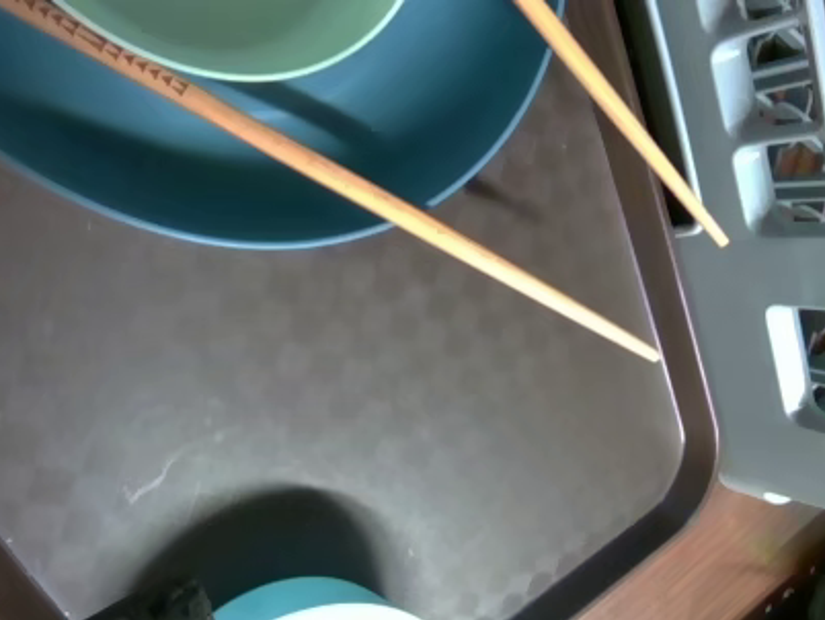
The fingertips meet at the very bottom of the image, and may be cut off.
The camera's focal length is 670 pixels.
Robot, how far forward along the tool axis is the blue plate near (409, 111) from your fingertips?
~18.2cm
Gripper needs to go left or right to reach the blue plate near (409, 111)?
Left
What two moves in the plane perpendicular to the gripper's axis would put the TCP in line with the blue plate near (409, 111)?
Left: 3.5cm; up: 5.1cm
